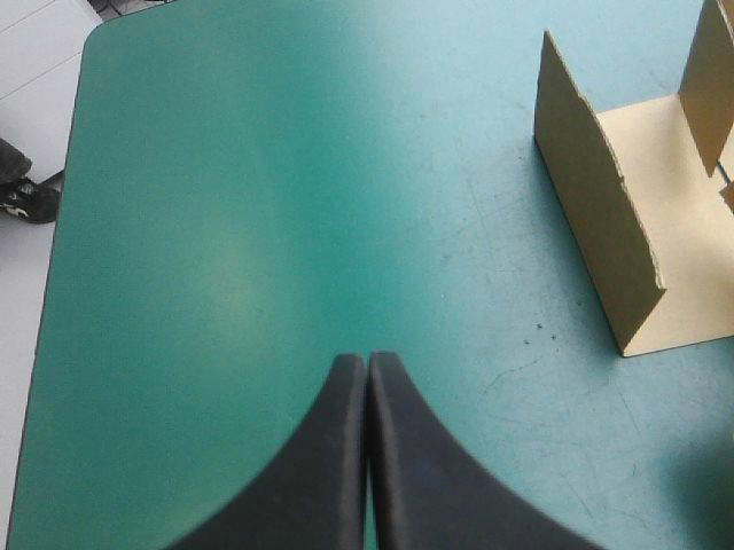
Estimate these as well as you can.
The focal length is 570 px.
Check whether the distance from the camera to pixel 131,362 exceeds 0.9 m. no
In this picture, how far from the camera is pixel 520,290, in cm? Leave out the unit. 37.6
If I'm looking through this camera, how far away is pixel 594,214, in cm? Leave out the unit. 33.5
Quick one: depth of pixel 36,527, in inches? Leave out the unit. 14.6
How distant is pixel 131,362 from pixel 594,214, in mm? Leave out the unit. 328
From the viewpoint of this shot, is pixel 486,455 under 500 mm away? yes
